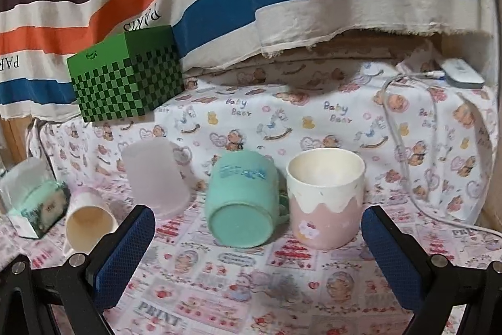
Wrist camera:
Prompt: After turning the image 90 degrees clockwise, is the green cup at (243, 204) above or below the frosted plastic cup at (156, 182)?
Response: below

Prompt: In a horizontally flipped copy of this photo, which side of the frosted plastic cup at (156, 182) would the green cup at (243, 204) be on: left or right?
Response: left

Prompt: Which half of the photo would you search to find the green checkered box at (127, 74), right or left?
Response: left

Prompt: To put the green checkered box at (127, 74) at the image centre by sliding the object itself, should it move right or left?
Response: right

